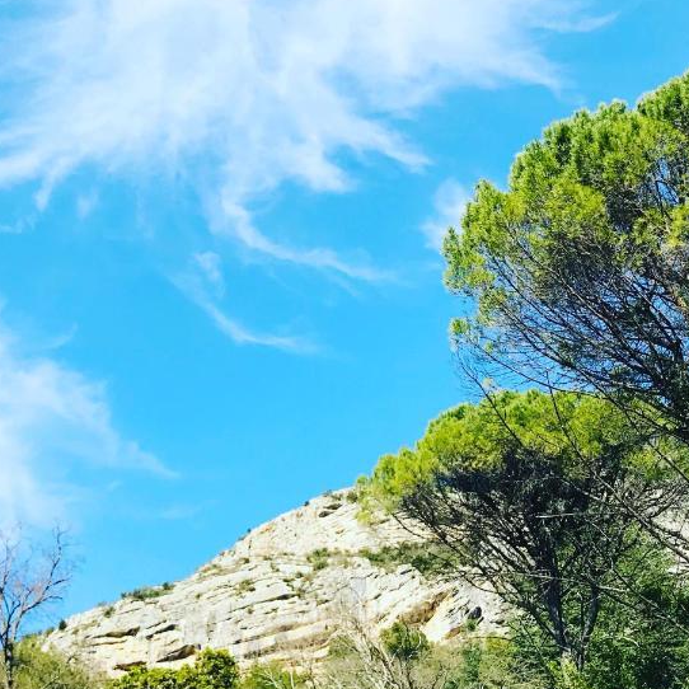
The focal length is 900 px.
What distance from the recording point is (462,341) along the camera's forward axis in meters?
14.1

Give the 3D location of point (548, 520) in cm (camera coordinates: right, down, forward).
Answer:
(376, 327, 1697)

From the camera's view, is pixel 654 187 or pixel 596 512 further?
pixel 596 512

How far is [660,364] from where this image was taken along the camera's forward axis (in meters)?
12.8

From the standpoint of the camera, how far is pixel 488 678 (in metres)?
26.4

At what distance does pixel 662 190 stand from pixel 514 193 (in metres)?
2.00

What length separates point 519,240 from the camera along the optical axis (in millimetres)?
13319

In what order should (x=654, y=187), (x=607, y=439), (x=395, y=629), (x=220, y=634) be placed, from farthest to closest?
(x=220, y=634) → (x=395, y=629) → (x=607, y=439) → (x=654, y=187)

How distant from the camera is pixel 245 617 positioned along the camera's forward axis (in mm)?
48039

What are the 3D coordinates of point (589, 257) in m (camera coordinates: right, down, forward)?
(3.37, -1.21, 12.71)

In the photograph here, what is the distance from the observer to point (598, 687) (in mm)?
15573

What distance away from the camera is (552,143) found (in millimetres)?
13490

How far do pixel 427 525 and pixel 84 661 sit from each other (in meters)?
22.6

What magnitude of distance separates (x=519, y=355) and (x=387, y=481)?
18.7ft

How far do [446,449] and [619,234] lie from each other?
6.15m

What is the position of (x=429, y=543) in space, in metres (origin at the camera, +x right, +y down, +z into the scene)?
(1.65, 3.94, 17.94)

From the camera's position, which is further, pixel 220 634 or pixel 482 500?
pixel 220 634

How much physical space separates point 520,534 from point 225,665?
12.6m

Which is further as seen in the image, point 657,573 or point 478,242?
point 657,573

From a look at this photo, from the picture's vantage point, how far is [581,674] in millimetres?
15078

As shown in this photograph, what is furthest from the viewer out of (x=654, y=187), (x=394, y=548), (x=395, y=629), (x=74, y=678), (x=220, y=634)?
(x=220, y=634)

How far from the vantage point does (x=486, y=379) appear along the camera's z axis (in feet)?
45.2

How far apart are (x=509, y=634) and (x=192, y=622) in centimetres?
2649
